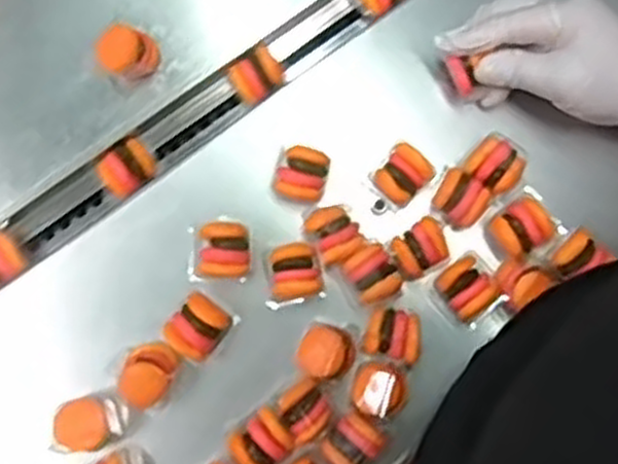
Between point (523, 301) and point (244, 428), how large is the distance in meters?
0.18

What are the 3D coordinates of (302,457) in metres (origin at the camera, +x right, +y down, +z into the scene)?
(-0.003, 0.126, 0.482)

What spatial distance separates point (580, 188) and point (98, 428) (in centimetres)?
31.8

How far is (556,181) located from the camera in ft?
1.64

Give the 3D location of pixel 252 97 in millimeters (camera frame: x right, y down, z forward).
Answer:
(-36, -88, 520)

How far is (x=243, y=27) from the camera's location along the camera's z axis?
1.871 feet

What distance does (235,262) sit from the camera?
1.599 feet

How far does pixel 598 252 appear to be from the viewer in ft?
1.59

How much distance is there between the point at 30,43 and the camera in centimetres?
54.7

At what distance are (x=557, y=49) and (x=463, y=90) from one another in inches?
2.39

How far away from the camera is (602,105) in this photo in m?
0.46

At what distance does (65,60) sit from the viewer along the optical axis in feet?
1.83

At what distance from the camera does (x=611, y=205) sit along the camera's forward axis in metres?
0.49

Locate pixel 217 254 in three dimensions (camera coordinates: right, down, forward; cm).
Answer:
(-5.3, 1.2, 48.7)

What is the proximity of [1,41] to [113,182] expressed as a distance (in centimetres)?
13.0

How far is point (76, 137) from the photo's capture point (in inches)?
20.51
